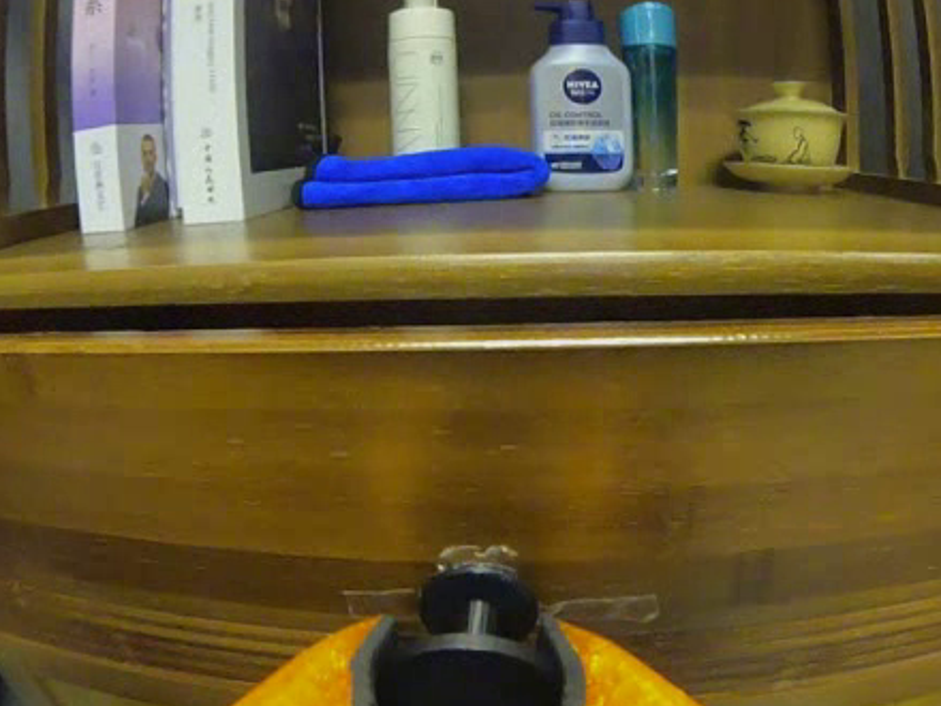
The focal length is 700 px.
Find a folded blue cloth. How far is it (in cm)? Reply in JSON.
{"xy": [424, 167], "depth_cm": 36.7}
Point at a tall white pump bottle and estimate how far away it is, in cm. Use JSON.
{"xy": [420, 56], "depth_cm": 39.5}
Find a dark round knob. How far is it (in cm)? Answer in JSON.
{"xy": [473, 666], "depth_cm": 11.2}
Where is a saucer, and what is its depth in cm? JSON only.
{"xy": [790, 178], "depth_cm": 40.1}
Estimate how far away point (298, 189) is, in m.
0.368
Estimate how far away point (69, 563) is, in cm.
16.4
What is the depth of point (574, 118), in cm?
39.5
